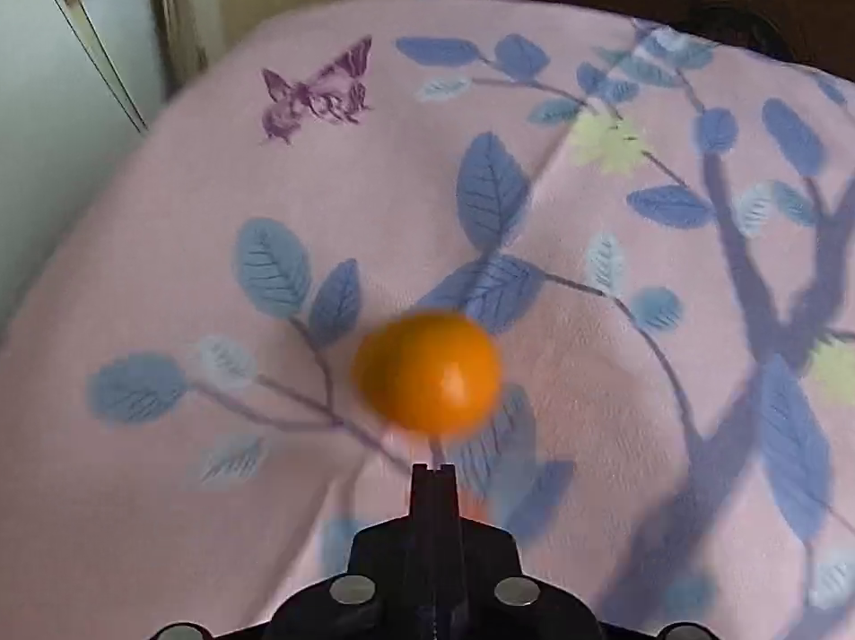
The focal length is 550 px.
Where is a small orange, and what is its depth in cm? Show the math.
Position in the image: (427, 372)
Edges: (353, 372), (500, 372)
Apparent size = 500 − 353 = 147 px
Actual size ≈ 3.9 cm
Distance from the camera = focal length × actual size / apparent size = 550 × 3.9 / 147 = 14.6 cm
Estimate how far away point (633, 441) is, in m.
0.142
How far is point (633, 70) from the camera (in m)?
0.212
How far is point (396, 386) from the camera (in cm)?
13.5
